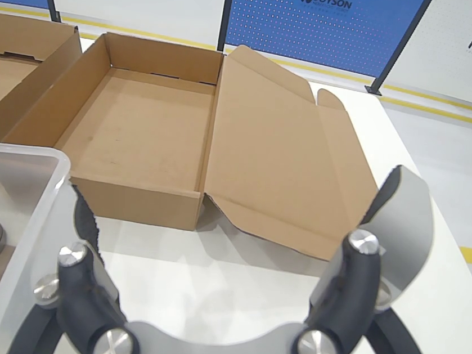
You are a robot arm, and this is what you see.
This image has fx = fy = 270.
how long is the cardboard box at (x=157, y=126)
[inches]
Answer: 19.0 in
